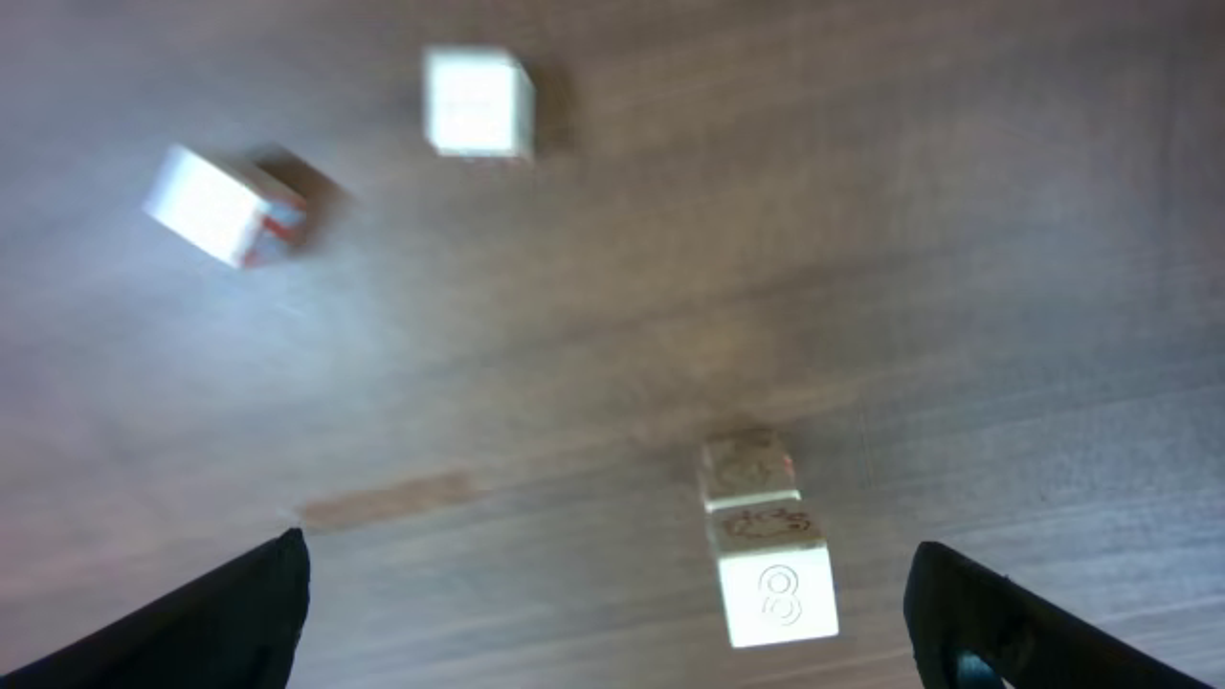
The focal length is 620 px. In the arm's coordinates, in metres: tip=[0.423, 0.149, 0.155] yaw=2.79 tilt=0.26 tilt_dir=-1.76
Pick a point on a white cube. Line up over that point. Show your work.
White cube: at (479, 85)
Spot straight below the gripper: (624, 360)
Error right in the picture: about -0.051 m
Error up in the picture: about 0.101 m
Picture right, in the arm's axes = (cos(yaw), sin(yaw)) = (cos(2.79), sin(2.79)) = (-0.939, 0.344)
Picture up, in the arm's axes = (-sin(yaw), cos(yaw)) = (-0.344, -0.939)
Move = error right * picture right + error up * picture up = -0.051 * (-0.939, 0.344) + 0.101 * (-0.344, -0.939) = (0.013, -0.112) m
New position = tip + move = (0.423, 0.149) + (0.013, -0.112) = (0.436, 0.037) m
Distance to move = sqrt(0.013^2 + (-0.112)^2) = 0.113 m
Lined up already (within 0.02 m)? 0.113 >= 0.02, so no
